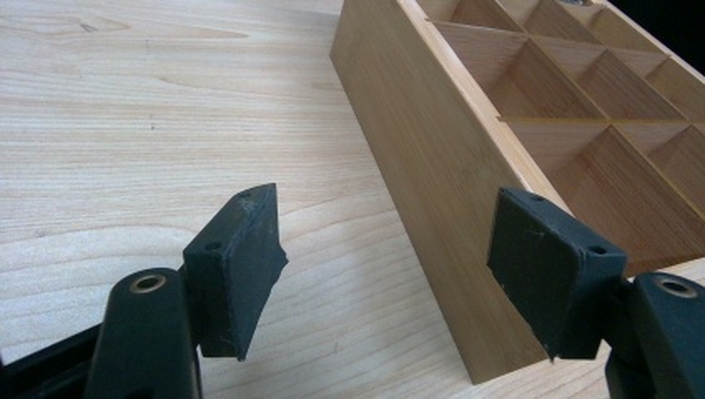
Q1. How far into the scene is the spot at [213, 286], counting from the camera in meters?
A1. About 0.070 metres

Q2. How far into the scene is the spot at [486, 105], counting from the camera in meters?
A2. About 0.141 metres

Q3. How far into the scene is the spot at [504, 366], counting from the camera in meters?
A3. About 0.135 metres

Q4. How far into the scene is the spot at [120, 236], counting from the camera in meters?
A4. About 0.147 metres

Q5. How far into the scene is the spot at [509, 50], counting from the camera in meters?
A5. About 0.203 metres

